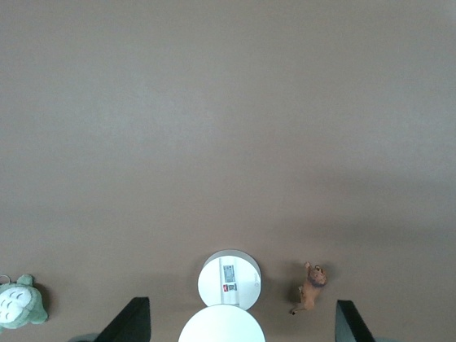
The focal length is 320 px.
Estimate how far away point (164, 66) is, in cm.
55.2
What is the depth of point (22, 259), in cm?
60.3
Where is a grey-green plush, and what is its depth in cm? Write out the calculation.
Location: (18, 302)
Edge pixels: (15, 283), (24, 325)
Span in the image = √((24 − 15)² + (325 − 283)²) = 43 px
Actual span ≈ 7.9 cm
Depth = focal length × actual span ÷ span in the image = 320 × 7.9 ÷ 43 = 58.8 cm
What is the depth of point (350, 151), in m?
0.59
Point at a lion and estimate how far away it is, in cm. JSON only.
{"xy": [309, 287], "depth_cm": 57.0}
